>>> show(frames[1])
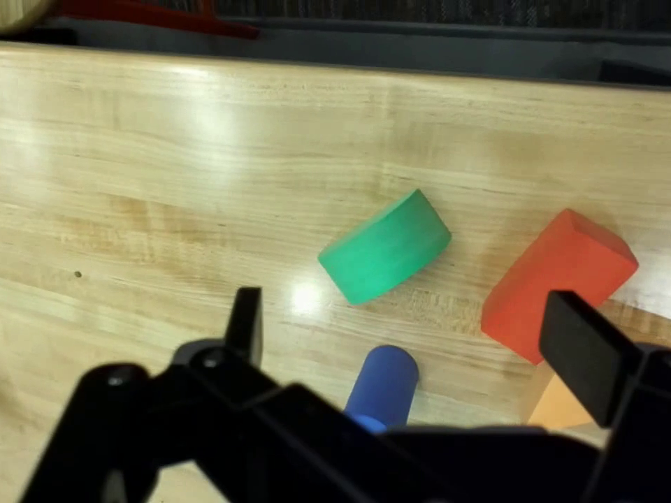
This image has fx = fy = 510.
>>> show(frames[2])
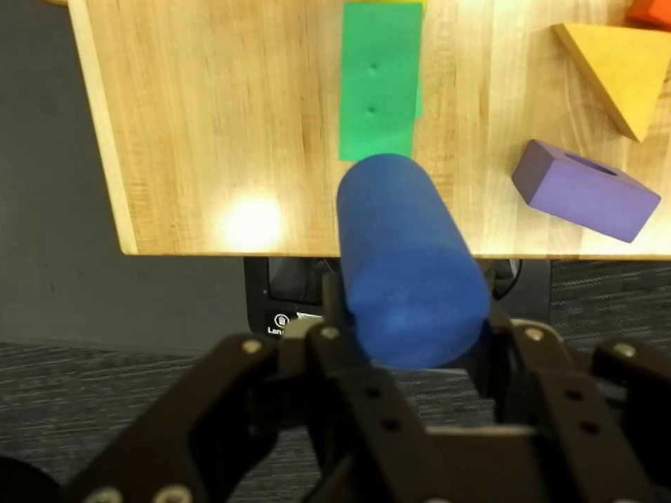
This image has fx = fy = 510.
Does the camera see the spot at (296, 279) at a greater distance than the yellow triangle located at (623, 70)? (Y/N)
Y

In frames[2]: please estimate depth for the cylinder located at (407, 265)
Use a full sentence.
The estimated depth of the cylinder located at (407, 265) from the camera is 13.9 cm.

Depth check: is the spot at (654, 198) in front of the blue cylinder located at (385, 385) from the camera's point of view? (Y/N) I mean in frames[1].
Y

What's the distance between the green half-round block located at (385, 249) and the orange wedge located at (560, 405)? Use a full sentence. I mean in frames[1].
Measured in 3D, the distance from the green half-round block located at (385, 249) to the orange wedge located at (560, 405) is 13.0 cm.

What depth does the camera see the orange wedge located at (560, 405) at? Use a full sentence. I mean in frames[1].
In camera coordinates, the orange wedge located at (560, 405) has a depth of 29.1 cm.

